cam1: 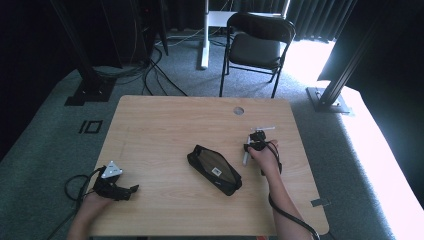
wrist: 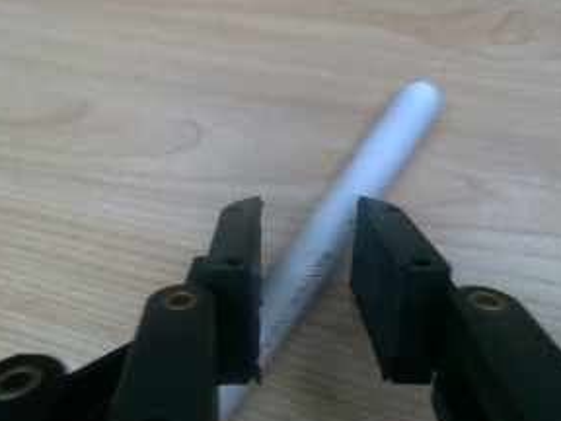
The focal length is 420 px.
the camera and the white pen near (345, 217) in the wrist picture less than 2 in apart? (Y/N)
N
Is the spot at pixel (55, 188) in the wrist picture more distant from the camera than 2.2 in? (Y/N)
Y
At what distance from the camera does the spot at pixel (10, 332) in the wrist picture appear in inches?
4.6 in
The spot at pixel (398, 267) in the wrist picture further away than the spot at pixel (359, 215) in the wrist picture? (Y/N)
N
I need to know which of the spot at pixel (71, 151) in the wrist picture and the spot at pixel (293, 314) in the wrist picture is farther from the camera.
The spot at pixel (71, 151) in the wrist picture
